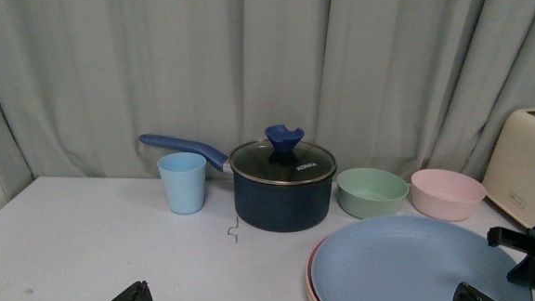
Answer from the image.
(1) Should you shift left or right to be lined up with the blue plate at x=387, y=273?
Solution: The answer is right.
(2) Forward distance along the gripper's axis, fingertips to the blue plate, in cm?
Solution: Close to 29.3 cm.
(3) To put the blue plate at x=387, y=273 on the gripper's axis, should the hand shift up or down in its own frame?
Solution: The gripper should go down.
